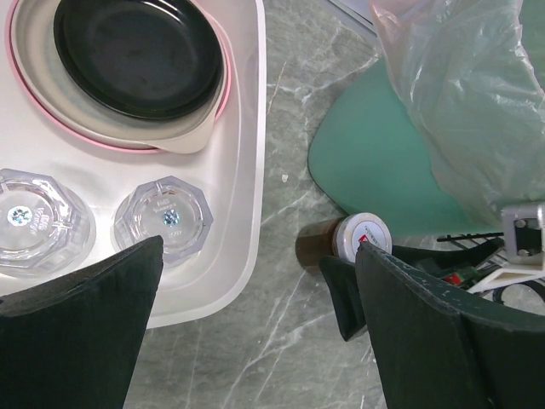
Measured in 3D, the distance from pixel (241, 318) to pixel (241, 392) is 75 mm.
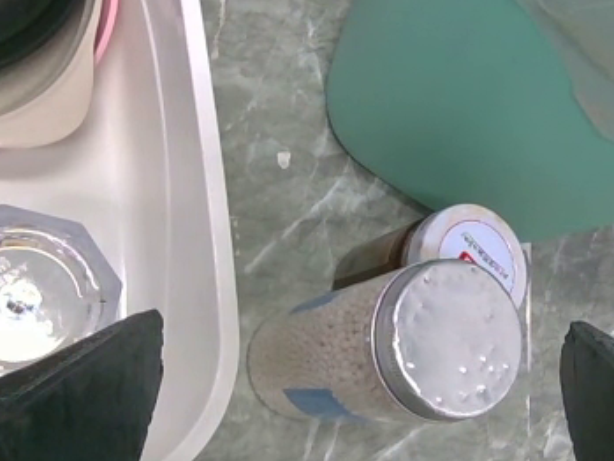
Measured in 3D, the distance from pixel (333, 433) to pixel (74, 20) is 241 mm.
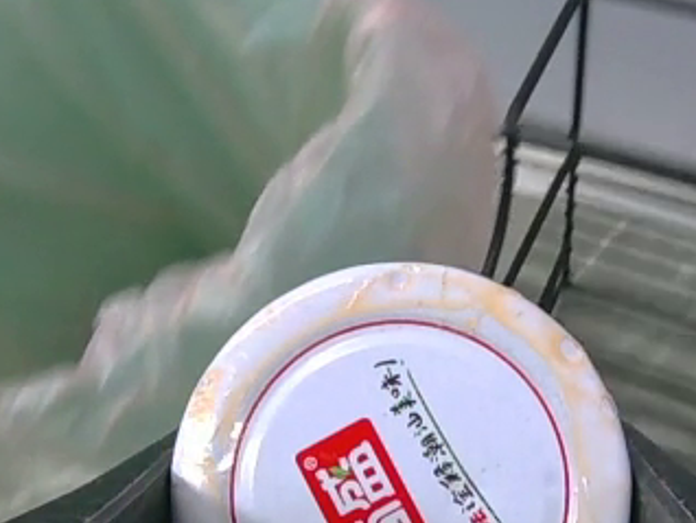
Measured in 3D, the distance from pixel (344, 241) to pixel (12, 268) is 227 mm.
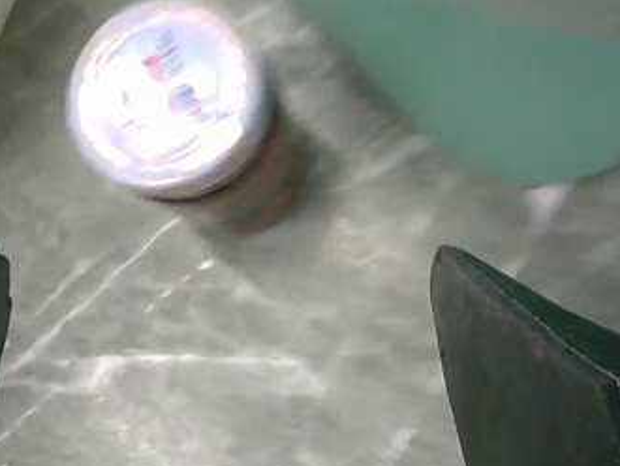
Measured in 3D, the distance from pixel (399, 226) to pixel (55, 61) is 175 mm.
